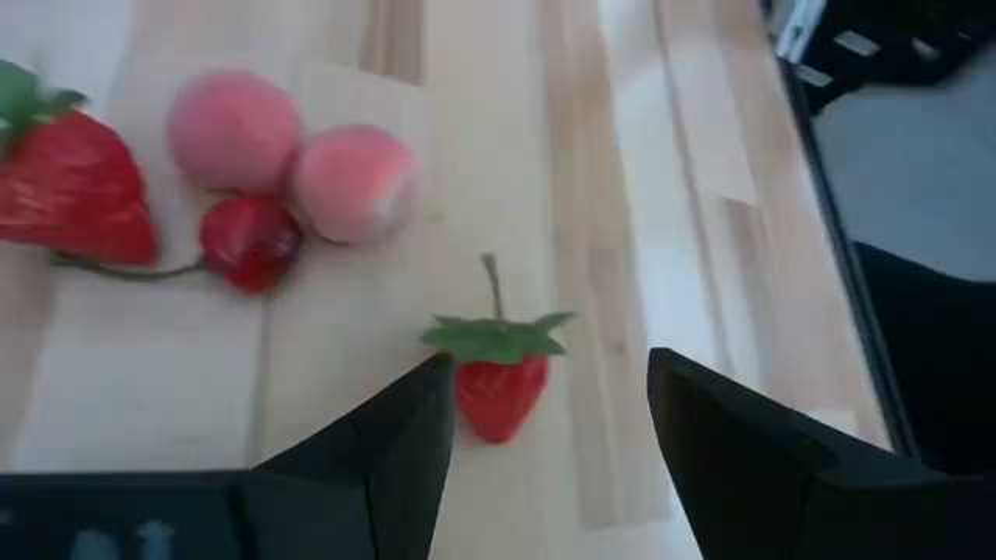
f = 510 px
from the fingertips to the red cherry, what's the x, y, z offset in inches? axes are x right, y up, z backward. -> (-2.9, 1.2, -0.6)
